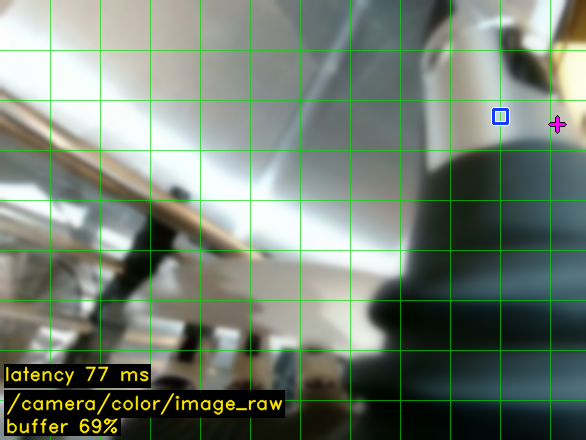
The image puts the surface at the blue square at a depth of 0.069 m.
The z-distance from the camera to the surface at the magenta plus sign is 0.066 m.
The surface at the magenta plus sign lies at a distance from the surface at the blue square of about 0.009 m.
